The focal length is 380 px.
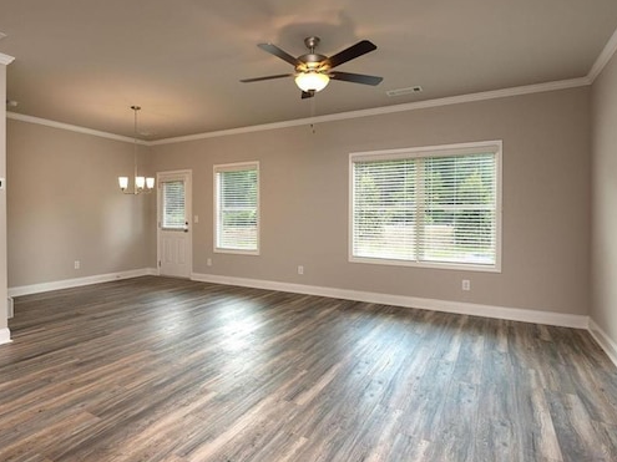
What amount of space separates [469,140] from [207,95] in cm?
346

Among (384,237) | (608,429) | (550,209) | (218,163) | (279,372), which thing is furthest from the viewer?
(218,163)

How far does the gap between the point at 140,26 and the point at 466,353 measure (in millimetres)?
4124

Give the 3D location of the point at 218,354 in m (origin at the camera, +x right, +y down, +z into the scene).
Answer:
(-0.85, 1.15, 3.49)

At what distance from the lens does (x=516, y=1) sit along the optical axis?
2918 mm

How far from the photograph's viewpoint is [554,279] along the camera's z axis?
4.83 m

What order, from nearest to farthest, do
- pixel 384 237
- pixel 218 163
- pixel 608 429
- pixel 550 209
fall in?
pixel 608 429 < pixel 550 209 < pixel 384 237 < pixel 218 163

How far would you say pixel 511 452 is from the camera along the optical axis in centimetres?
221

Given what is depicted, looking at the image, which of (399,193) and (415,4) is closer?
(415,4)

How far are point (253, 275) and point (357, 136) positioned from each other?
117 inches

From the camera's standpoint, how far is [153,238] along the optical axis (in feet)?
26.0

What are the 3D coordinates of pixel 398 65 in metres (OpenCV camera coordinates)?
(0.92, -1.73, 4.06)

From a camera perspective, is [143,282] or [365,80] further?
[143,282]

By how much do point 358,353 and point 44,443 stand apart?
255 cm

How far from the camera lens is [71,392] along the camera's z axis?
263 centimetres

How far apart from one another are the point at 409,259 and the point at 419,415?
3.17 meters

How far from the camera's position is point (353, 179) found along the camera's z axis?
19.4 ft

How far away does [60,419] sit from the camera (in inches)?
89.9

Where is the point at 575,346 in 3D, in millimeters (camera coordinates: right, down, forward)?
(2625, 1151, 4032)

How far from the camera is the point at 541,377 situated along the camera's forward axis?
3242 millimetres

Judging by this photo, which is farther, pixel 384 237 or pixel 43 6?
pixel 384 237

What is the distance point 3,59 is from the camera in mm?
3472

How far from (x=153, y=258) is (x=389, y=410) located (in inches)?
261
